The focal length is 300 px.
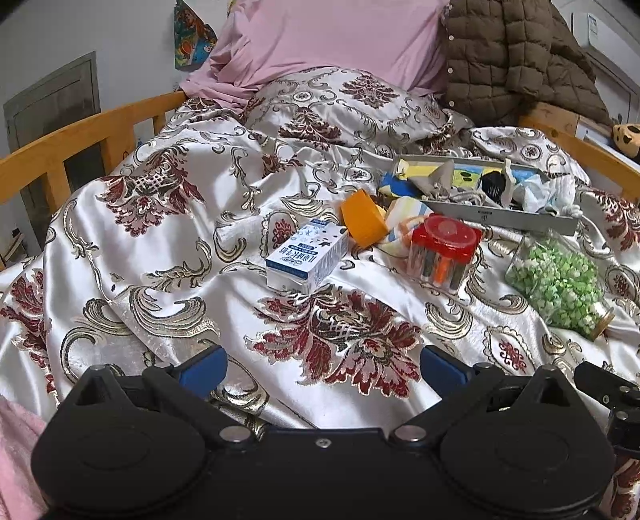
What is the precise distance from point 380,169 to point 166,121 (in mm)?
656

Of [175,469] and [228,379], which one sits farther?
[228,379]

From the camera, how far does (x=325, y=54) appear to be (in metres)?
0.978

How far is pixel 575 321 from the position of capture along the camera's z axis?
0.280 meters

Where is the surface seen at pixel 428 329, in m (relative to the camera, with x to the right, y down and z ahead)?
(0.105, 0.055, 0.287)

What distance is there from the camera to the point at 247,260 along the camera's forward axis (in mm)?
358

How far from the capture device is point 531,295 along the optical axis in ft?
1.061

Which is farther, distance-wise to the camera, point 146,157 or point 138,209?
point 146,157

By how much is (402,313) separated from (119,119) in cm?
69.6

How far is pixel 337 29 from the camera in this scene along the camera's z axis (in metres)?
0.942

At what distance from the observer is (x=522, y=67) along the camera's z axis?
0.625m

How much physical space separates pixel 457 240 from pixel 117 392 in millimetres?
363

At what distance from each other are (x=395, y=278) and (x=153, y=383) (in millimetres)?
310

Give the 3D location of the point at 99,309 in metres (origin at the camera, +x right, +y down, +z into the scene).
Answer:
(-0.196, 0.030, 0.205)

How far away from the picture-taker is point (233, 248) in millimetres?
354

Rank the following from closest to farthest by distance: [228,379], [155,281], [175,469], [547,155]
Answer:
[175,469]
[228,379]
[155,281]
[547,155]

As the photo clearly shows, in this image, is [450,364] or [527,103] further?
[527,103]

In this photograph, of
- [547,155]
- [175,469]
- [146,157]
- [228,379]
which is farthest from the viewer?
[547,155]

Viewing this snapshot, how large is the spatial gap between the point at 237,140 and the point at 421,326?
53.8 centimetres

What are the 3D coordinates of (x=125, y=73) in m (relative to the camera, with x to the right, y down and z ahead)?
(-1.017, -1.026, 1.008)

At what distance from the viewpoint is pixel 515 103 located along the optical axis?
2.409ft

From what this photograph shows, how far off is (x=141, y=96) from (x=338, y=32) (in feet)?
3.293

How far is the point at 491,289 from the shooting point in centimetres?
36.8
